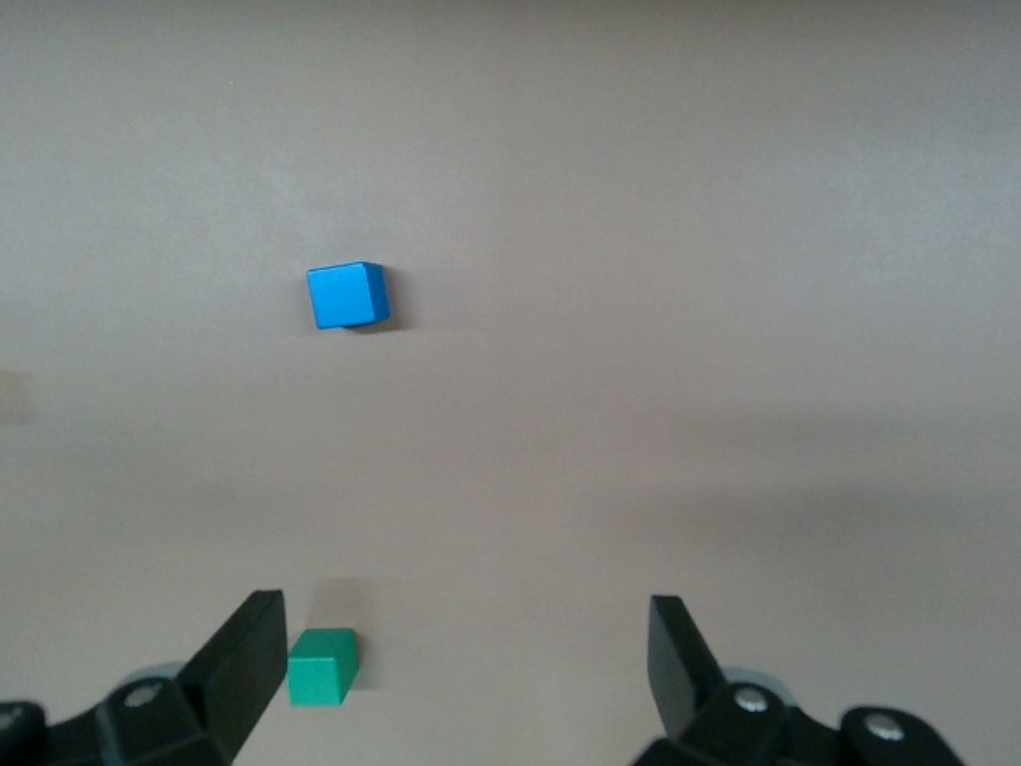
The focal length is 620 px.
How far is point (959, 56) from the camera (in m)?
0.49
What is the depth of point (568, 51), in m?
0.51
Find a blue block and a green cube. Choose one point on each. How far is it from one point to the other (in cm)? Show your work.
Blue block: pixel (348, 294), depth ~ 49.9 cm
Green cube: pixel (324, 655), depth ~ 56.1 cm
Gap across the image ~ 32.2 cm
Depth gap = 56.1 - 49.9 = 6.2 cm
Straight-line distance = sqrt(gap across the image**2 + depth gap**2) = sqrt(32.2**2 + 6.2**2) = 32.8 cm
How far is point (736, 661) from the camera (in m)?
0.59
